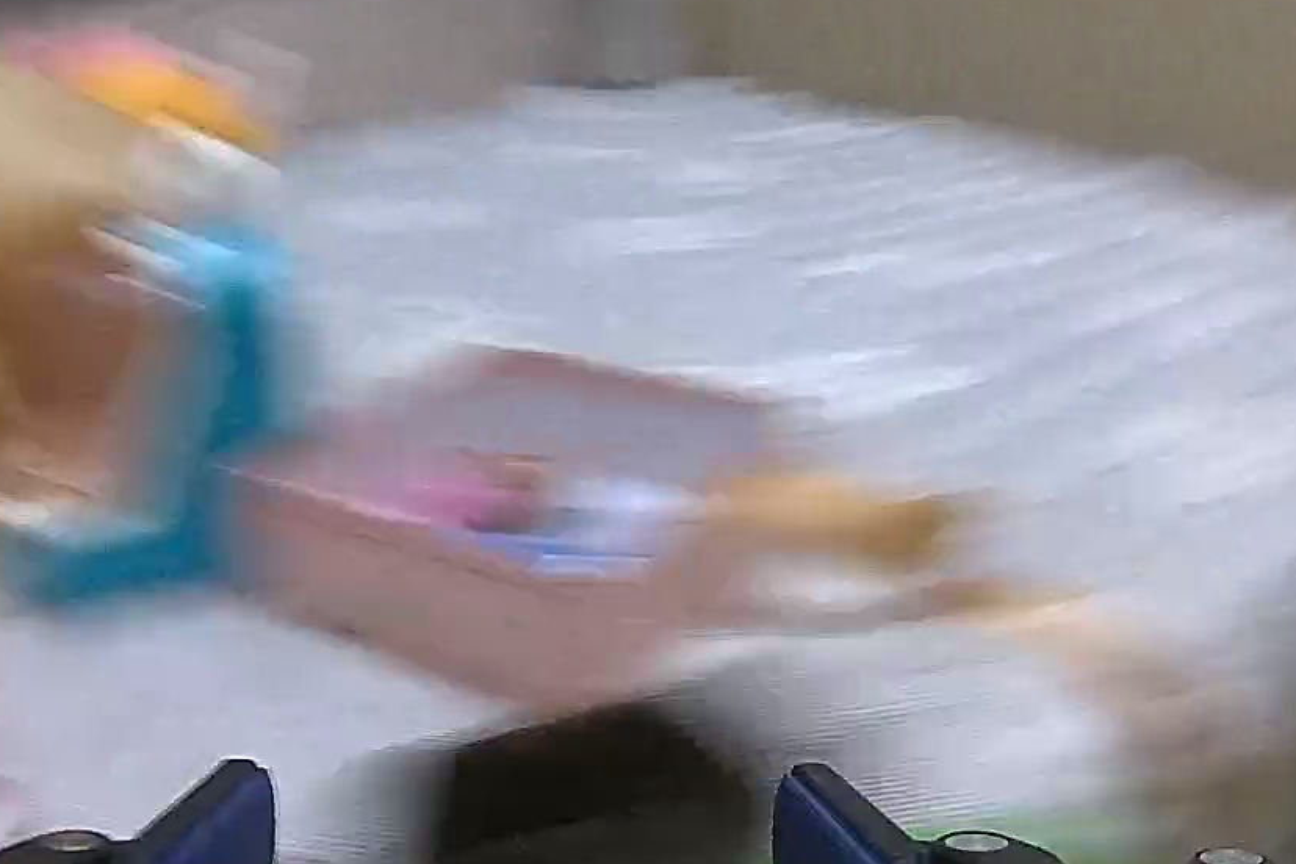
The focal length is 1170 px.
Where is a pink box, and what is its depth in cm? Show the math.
Position in the image: (362, 548)
Edges: (265, 457), (737, 575)
Apparent size = √((737 − 265)² + (575 − 457)²) = 487 px
Real size ≈ 22.7 cm
Distance = focal length × real size / apparent size = 1170 × 22.7 / 487 = 54.5 cm
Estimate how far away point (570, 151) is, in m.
1.440
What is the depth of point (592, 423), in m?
0.627
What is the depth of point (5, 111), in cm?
62.8
